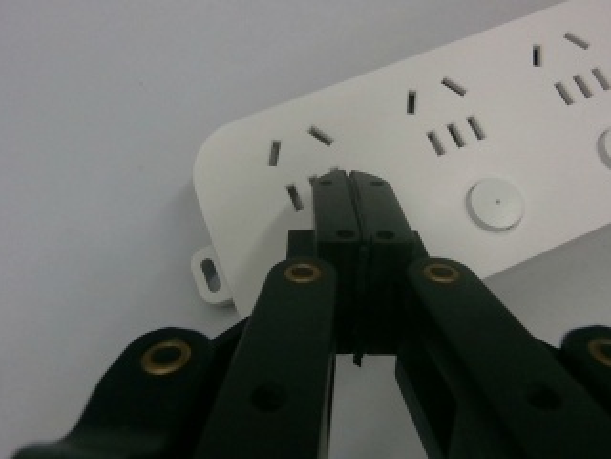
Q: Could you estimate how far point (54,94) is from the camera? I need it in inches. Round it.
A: 6 in
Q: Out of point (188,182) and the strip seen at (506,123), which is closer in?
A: the strip seen at (506,123)
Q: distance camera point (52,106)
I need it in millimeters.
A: 160 mm
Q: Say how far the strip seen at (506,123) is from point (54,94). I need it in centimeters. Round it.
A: 16 cm
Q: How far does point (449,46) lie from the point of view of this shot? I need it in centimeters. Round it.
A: 12 cm
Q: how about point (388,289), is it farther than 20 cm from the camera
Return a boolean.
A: false
